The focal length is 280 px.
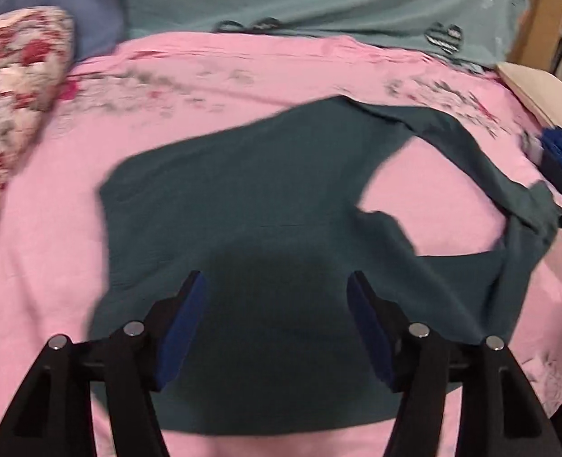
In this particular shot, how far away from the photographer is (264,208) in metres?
0.247

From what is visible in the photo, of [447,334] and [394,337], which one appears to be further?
[447,334]

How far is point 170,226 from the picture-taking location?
0.227 metres

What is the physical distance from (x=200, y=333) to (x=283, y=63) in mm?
456

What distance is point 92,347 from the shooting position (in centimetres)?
6.8

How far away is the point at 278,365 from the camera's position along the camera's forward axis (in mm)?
178

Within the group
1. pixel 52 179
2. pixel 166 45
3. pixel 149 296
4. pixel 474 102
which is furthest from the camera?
pixel 474 102

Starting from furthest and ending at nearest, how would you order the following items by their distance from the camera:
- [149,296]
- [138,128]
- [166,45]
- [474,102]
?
[474,102]
[166,45]
[138,128]
[149,296]

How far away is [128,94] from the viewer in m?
0.359

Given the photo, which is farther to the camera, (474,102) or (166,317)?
(474,102)

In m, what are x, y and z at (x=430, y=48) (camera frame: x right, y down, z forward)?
(0.411, -0.474, 0.552)

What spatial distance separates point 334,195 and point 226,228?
4.30 inches

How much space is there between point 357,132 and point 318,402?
311mm

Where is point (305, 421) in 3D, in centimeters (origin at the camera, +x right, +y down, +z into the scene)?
(1.8, 13.4, 15.8)

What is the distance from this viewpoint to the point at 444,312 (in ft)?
0.687

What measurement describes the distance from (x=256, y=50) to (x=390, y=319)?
0.529 meters

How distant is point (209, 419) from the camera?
0.151 meters

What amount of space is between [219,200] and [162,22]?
1.689ft

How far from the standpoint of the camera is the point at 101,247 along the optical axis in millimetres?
225

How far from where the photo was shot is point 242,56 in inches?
17.20

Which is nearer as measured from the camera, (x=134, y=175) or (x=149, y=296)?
(x=149, y=296)

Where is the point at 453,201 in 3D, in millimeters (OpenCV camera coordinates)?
(215, -29, 298)

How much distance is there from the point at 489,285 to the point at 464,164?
195 millimetres
